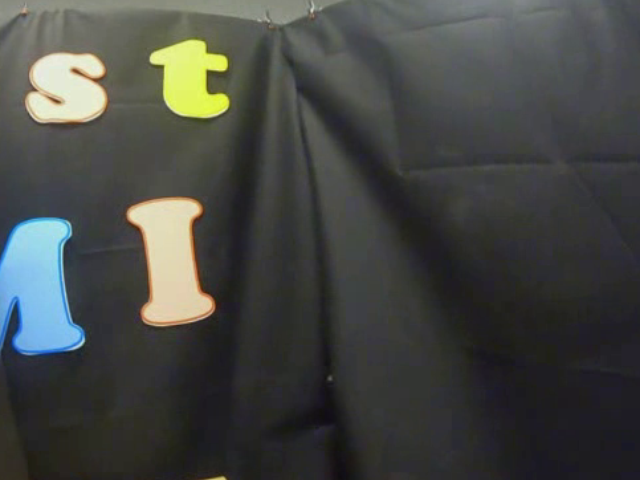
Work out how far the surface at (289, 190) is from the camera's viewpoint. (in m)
0.979
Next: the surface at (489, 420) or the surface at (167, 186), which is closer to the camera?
surface at (489, 420)
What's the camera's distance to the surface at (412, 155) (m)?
0.817
